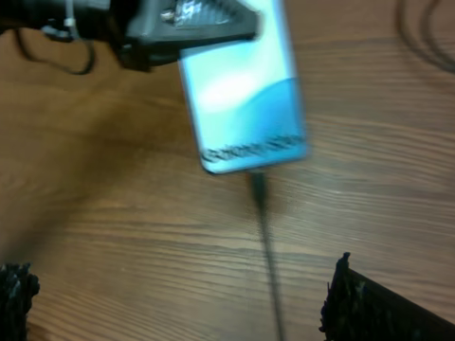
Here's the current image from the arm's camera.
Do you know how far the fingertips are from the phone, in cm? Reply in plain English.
That's about 16.2 cm.
